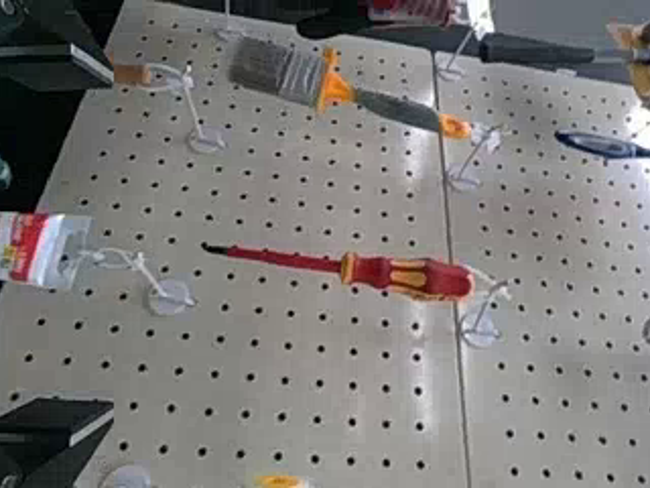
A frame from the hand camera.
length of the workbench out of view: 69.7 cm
Input: What depth does the camera see the surface at 13,407 at (cm)?
Output: 33 centimeters
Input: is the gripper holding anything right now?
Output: no, its black jaws are open and not holding anything.
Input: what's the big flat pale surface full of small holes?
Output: a pegboard
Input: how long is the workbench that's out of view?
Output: 69.7 cm
Input: Can you tell how far the screwdriver located at 407,275 is from the camera (cm)?
Output: 32 centimeters
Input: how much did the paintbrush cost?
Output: i can't tell its price from the photo.
Input: Compute the depth of the surface at 321,377 in camera coordinates. (in cm)
Output: 38 centimeters
